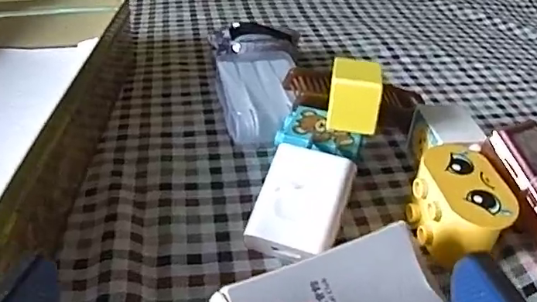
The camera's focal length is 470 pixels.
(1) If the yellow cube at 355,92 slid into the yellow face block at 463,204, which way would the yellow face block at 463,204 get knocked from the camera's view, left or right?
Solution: Right
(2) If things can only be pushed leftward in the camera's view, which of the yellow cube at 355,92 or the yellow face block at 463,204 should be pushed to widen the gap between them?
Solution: The yellow cube
